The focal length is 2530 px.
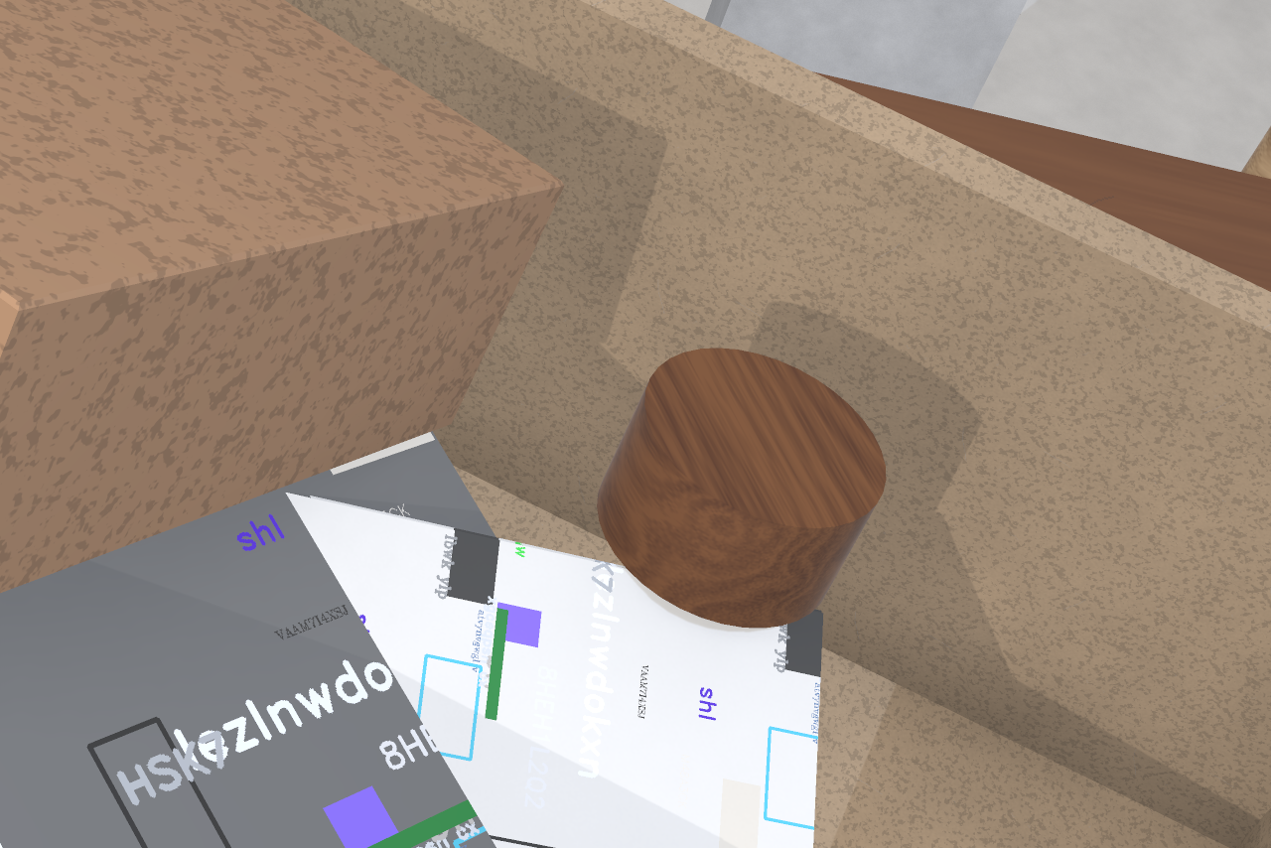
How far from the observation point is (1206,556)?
1.936 feet

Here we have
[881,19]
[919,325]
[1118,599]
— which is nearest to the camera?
[919,325]

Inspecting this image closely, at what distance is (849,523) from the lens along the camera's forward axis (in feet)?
1.67

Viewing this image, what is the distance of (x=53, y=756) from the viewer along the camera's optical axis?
44.5 centimetres

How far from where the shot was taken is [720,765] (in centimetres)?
50.7

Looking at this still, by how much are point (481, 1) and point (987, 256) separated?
0.408ft

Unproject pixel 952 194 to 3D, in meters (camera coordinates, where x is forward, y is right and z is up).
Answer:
(0.543, 0.068, 0.049)

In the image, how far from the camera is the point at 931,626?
2.113ft

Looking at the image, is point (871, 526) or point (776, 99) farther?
point (871, 526)

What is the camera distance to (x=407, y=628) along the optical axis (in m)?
0.50

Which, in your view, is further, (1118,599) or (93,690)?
(1118,599)

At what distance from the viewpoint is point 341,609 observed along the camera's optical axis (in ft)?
1.62

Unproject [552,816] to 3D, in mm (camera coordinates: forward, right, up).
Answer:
(489, -16, -76)

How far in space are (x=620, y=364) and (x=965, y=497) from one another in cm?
9.0

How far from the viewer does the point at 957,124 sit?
0.81 m

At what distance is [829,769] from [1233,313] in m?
0.17

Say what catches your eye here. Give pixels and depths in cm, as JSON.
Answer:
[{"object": "cylinder", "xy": [740, 488], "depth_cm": 50.3}]

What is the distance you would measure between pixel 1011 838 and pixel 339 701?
23.0 centimetres
